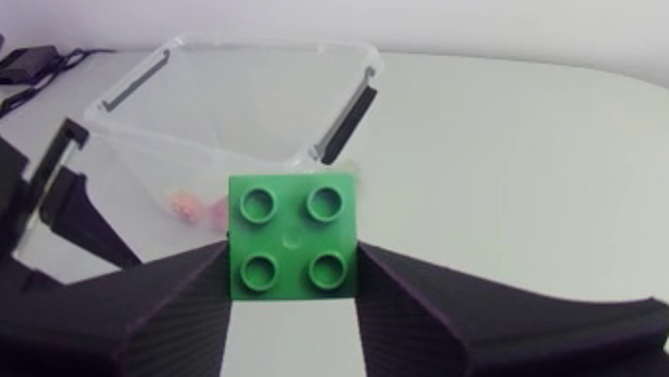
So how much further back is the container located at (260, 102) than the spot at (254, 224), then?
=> About 41.9 centimeters
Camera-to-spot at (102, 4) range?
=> About 86.2 centimeters
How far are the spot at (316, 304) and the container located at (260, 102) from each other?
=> About 25.5 centimeters
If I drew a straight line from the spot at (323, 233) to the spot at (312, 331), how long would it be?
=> About 32.8 centimeters
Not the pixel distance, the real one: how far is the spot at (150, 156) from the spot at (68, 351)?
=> About 41.6 centimeters
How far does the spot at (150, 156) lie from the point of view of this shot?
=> About 42.1 centimeters
